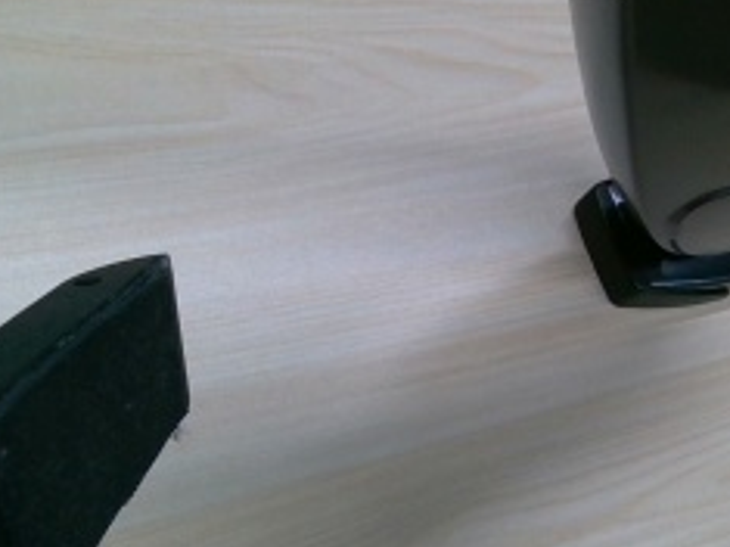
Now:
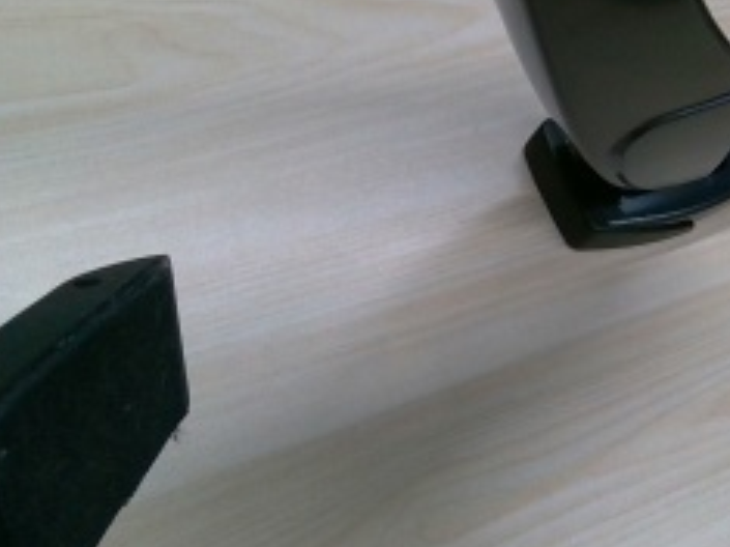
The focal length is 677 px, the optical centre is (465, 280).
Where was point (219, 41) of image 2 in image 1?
[303, 86]
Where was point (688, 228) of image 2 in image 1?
[724, 295]
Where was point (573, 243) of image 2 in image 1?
[615, 300]
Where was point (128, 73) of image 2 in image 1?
[220, 108]
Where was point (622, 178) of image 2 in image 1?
[674, 244]
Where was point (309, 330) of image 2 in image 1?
[367, 360]
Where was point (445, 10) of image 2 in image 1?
[509, 74]
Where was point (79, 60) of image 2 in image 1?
[177, 93]
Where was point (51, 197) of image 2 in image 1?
[143, 215]
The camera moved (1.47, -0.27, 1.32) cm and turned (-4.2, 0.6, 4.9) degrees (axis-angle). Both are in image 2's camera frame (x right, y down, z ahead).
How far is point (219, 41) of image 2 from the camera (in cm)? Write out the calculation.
In image 1: (303, 86)
Lens distortion: small
With the camera's turn undone = (303, 86) rotated by (4.2, -0.6, -4.9) degrees = (273, 46)
Parallax in x = 273 − 219 = 54 px
Pixels from centre = 273 − 465 = -192 px
Depth = (focal length × move right − pixels from centre × move ahead) / parallax = (677 × 1.47 − (-192) × 1.32) / 54 = (995.19 − (-253.44)) / 54 = 1248.63 / 54 = 23.1 cm
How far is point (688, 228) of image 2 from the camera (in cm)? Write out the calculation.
In image 1: (724, 295)
Lens distortion: small
With the camera's turn undone = (724, 295) rotated by (4.2, -0.6, -4.9) degrees = (715, 224)
Parallax in x = 715 − 688 = 27 px
Pixels from centre = 715 − 465 = 250 px
Depth = (focal length × move right − pixels from centre × move ahead) / parallax = (677 × 1.47 − 250 × 1.32) / 27 = (995.19 − 330) / 27 = 665.19 / 27 = 24.6 cm
